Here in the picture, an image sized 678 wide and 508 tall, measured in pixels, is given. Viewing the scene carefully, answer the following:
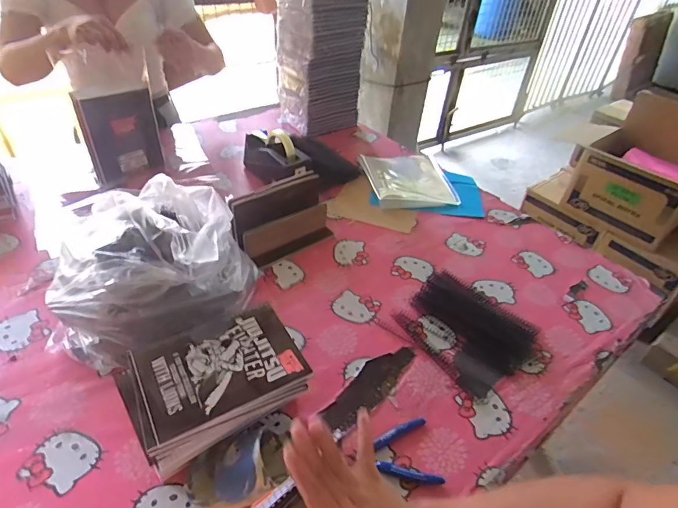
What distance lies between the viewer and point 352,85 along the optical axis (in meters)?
1.29

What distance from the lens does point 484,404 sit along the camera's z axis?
635mm

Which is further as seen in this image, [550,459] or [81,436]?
[550,459]

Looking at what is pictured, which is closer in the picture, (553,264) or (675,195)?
(553,264)

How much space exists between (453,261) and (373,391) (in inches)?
13.79

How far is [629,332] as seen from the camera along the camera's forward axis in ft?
2.49

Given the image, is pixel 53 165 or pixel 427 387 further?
pixel 53 165

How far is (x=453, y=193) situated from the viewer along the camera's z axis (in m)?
1.09

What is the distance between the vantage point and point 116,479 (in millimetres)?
527

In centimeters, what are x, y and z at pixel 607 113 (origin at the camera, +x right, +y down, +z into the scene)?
(133.5, -70.0, 211.3)

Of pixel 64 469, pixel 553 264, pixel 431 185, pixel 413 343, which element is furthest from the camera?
pixel 431 185

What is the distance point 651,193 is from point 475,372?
1.41m

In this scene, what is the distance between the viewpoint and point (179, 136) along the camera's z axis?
1392 millimetres

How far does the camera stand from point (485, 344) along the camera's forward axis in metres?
0.72

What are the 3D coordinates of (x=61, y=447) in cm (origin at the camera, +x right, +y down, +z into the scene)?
(-35.7, 24.9, 54.9)

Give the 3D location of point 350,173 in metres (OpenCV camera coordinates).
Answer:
(0.032, -0.217, 1.146)

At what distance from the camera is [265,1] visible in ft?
5.94

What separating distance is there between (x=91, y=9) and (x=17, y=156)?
31.47 inches

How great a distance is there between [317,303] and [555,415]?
0.41m

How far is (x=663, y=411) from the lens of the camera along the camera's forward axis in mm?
1507

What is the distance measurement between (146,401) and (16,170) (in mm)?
1500

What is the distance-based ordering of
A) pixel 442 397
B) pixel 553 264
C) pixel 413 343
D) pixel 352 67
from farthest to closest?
pixel 352 67, pixel 553 264, pixel 413 343, pixel 442 397

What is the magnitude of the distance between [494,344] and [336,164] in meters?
0.64
